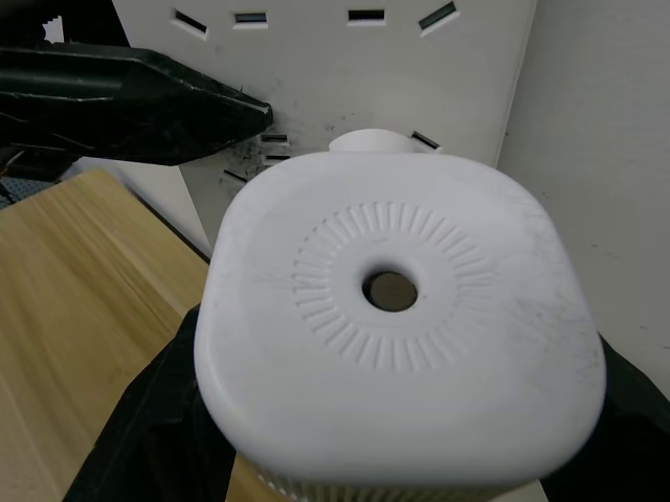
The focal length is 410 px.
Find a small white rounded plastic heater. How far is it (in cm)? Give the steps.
Location: (399, 347)
Opposite edges: (199, 318), (590, 318)
Span in the image = 590 - 199 = 391 px
True span ≈ 6.0 cm
Distance from the camera = focal length × true span / span in the image = 410 × 6.0 / 391 = 6.3 cm
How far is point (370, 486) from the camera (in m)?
0.056
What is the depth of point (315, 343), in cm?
5.8
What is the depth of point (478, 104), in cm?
8.8
